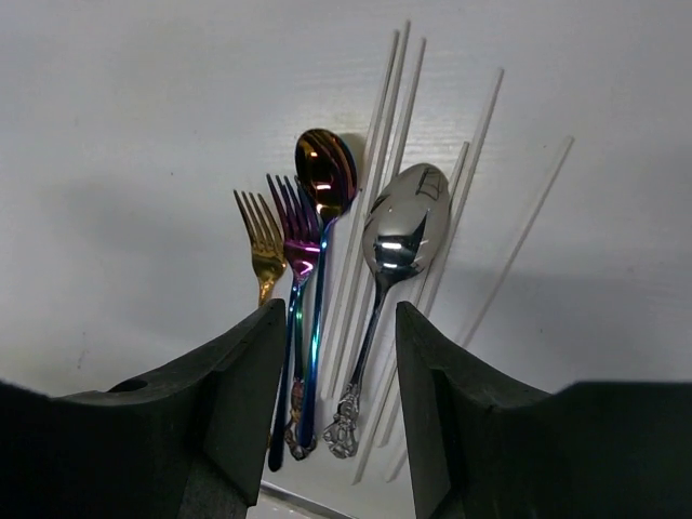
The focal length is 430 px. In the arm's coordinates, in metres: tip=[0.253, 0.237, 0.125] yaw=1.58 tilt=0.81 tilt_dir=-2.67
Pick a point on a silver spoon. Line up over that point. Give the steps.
Silver spoon: pixel (407, 222)
Spot straight below the gripper: (421, 265)
Error right in the image ~ -0.010 m
Error up in the image ~ 0.024 m
Image right, in the arm's axes = (cos(yaw), sin(yaw)) = (cos(1.58), sin(1.58)) = (-0.009, 1.000)
Image up, in the arm's axes = (-sin(yaw), cos(yaw)) = (-1.000, -0.009)
Move = error right * image right + error up * image up = -0.010 * (-0.009, 1.000) + 0.024 * (-1.000, -0.009) = (-0.024, -0.010) m
Target = tip + move = (0.253, 0.237) + (-0.024, -0.010) = (0.229, 0.227) m
Length of the move = sqrt((-0.024)**2 + (-0.010)**2) = 0.026 m
Lined up before moving (within 0.02 m)? 0.026 >= 0.02, so no
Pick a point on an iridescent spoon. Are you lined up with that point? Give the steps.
Iridescent spoon: pixel (325, 167)
Spot straight below the gripper: (421, 265)
Error right in the image ~ -0.051 m
Error up in the image ~ 0.054 m
Image right, in the arm's axes = (cos(yaw), sin(yaw)) = (cos(1.58), sin(1.58)) = (-0.009, 1.000)
Image up, in the arm's axes = (-sin(yaw), cos(yaw)) = (-1.000, -0.009)
Move = error right * image right + error up * image up = -0.051 * (-0.009, 1.000) + 0.054 * (-1.000, -0.009) = (-0.054, -0.051) m
Target = tip + move = (0.253, 0.237) + (-0.054, -0.051) = (0.199, 0.186) m
Length of the move = sqrt((-0.054)**2 + (-0.051)**2) = 0.074 m
Lined up (within 0.02 m)? 0.074 >= 0.02, so no
